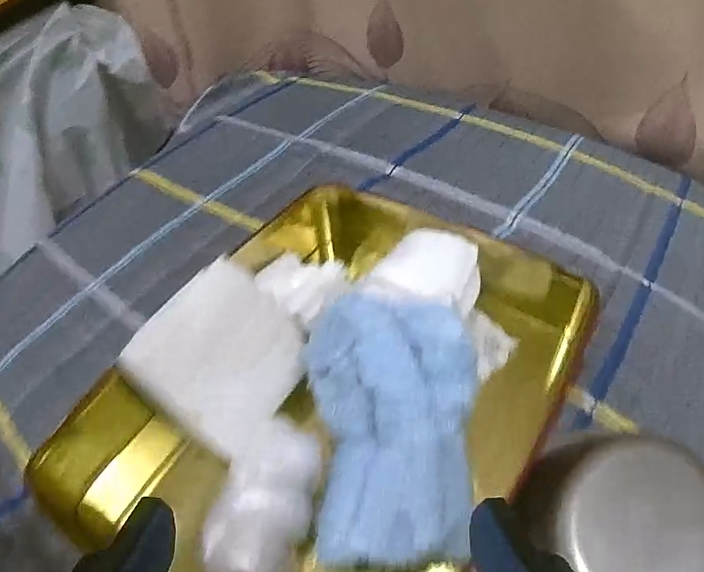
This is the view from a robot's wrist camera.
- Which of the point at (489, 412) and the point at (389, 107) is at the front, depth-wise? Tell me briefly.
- Closer: the point at (489, 412)
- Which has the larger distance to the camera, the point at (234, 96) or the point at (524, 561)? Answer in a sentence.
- It's the point at (234, 96).
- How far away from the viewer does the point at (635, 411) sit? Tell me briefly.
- Close to 22.4 cm.
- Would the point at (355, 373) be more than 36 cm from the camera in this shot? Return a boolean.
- False
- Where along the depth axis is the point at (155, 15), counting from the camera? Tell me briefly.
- Maybe 48.5 cm.
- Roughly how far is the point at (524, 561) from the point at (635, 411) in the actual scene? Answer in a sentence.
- They're about 18.6 cm apart.
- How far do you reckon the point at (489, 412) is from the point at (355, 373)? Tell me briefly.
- About 8.0 cm apart.
